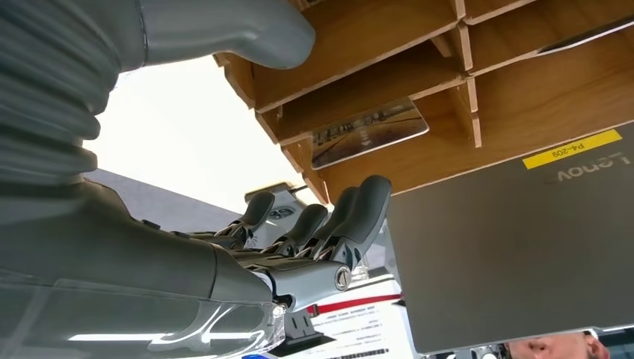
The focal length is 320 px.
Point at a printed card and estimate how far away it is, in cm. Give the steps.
Pixel: (368, 132)
Endpoints: (312, 150), (420, 113)
Size in pixels = √((420 - 312)² + (150 - 113)²) = 114 px
True size ≈ 5.2 cm
Depth = focal length · true size / size in pixels = 320 · 5.2 / 114 = 14.6 cm
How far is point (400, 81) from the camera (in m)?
0.165
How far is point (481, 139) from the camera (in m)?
0.192
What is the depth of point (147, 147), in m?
0.354
